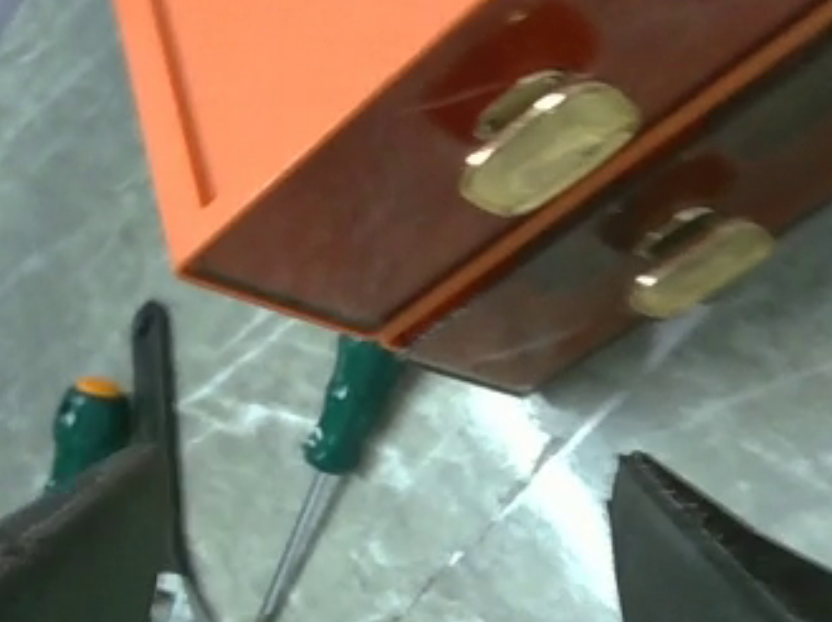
Give me a length estimate for the small brass knob located at x=555, y=125.
[A] 0.8 inches
[B] 1.5 inches
[C] 0.4 inches
[D] 0.2 inches
B
I'd like to know the width of the small brass knob located at x=555, y=125.
1.0 inches
Next, the distance between the small brass knob located at x=555, y=125 and the green-handled screwdriver located at x=367, y=370.
[A] 6.7 inches
[B] 13.9 inches
A
